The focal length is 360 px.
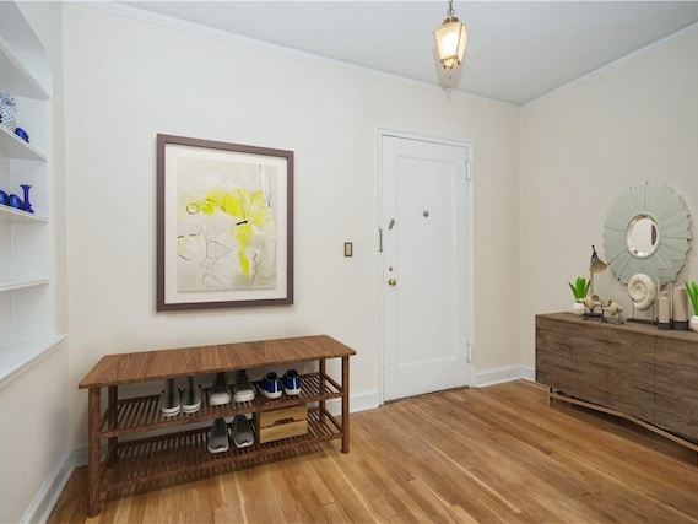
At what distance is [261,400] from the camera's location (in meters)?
1.95

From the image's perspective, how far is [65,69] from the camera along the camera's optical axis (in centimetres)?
191

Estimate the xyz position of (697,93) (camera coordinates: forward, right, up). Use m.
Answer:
(2.26, 2.13, 1.03)

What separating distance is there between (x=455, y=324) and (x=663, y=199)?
63.9 inches

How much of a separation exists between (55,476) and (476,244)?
10.2 ft

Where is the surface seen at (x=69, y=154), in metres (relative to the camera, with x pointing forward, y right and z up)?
(1.91, -1.49, 0.57)

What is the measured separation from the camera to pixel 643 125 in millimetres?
2531

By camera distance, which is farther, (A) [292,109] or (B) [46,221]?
(A) [292,109]

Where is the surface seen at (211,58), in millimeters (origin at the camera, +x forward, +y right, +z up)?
(2229, -847, 1255)

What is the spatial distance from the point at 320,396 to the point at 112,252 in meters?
1.41

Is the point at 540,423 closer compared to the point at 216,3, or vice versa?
the point at 216,3

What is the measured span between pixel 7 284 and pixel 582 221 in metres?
3.54

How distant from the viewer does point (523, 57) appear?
258 cm

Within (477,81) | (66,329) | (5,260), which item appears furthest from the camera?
(477,81)

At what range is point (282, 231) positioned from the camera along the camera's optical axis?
2.37 metres

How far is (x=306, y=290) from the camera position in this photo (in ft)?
8.16

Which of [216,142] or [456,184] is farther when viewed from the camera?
[456,184]

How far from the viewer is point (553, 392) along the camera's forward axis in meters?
2.80

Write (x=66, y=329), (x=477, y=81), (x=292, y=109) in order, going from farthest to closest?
(x=477, y=81)
(x=292, y=109)
(x=66, y=329)

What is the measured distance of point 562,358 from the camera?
103 inches

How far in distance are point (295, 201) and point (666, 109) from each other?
2506 millimetres

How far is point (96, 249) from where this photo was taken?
196cm

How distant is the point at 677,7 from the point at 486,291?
2137 millimetres
